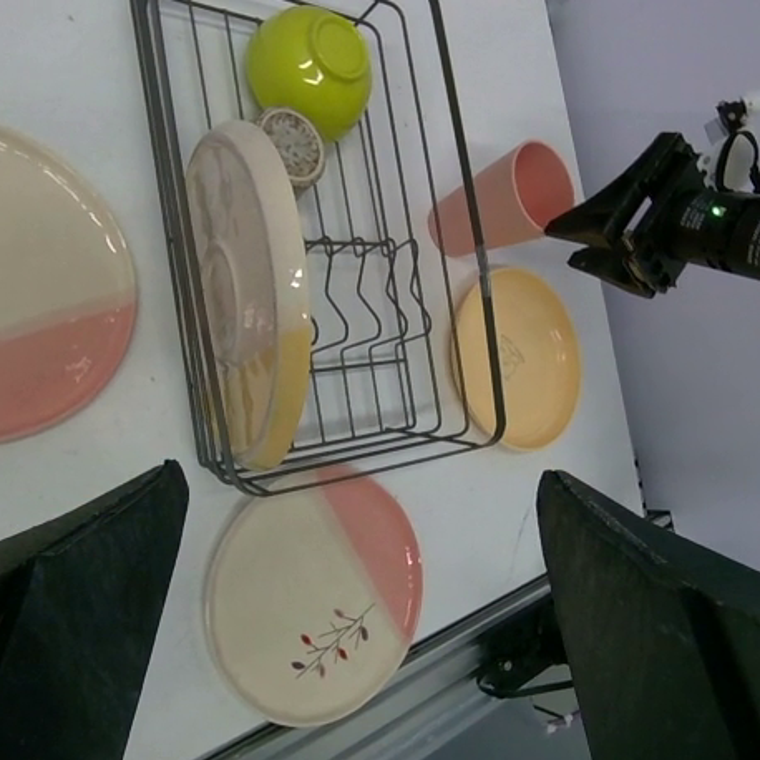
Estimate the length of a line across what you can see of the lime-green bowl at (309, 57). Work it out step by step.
Physical size ≈ 10.4 cm
Opposite edges: (253, 36), (369, 96)
Apparent size = √((369 - 253)² + (96 - 36)²) = 131 px
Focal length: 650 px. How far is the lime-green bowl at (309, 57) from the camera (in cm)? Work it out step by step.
Depth = focal length · physical size / apparent size = 650 · 10.4 / 131 = 51.6 cm
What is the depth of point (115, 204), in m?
0.478
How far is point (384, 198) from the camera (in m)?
0.635
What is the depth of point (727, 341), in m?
0.791
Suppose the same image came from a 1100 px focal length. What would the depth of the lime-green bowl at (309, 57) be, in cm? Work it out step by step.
Depth = focal length · physical size / apparent size = 1100 · 10.4 / 131 = 87.3 cm
